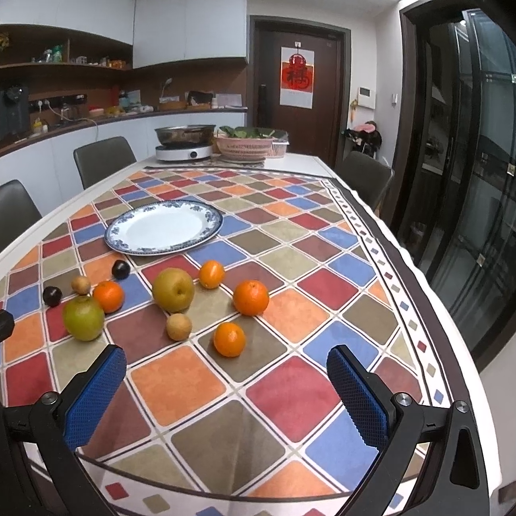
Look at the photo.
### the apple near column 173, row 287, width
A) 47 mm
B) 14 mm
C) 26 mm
A

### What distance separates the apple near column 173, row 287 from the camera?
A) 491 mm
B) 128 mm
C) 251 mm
C

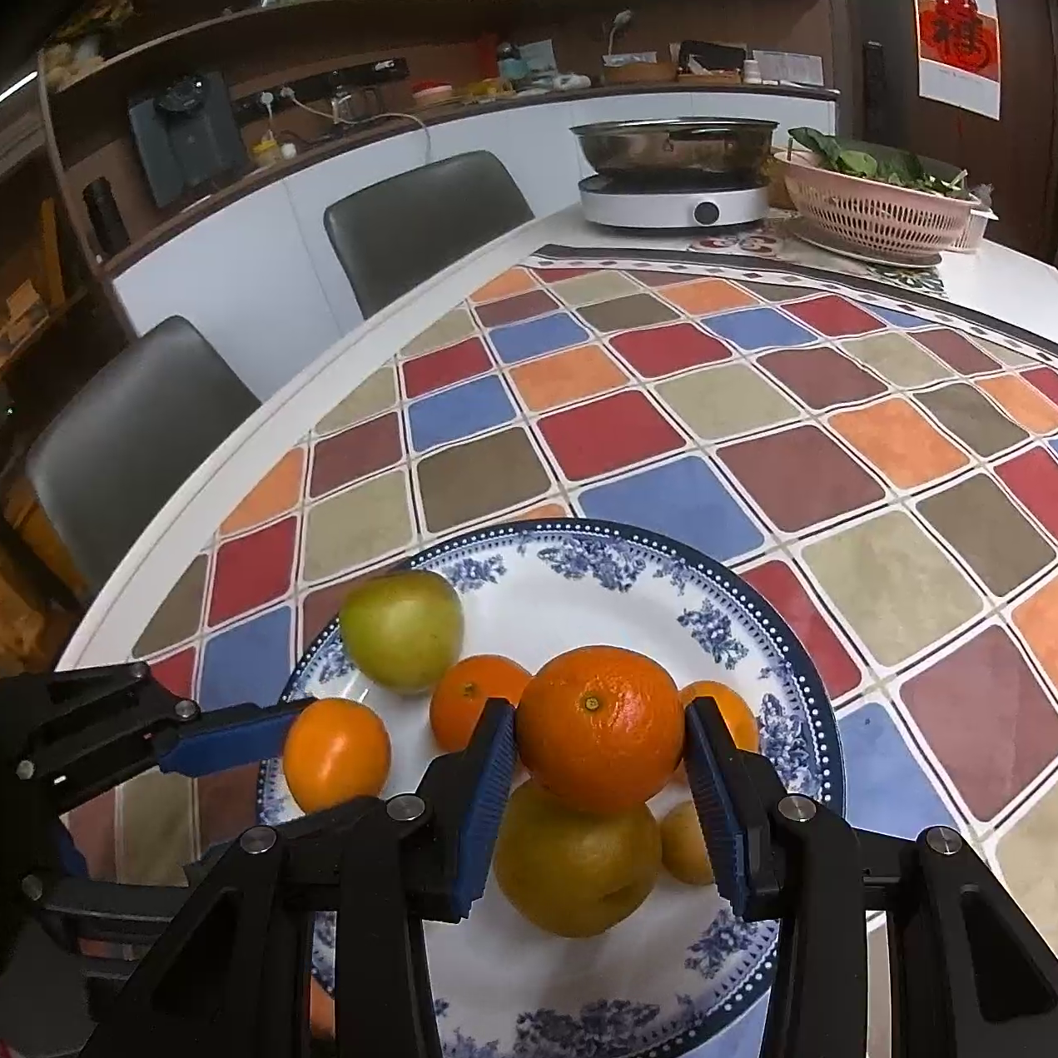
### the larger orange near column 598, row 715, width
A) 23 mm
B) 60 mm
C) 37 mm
C

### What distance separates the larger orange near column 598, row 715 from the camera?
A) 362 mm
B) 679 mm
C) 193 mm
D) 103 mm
D

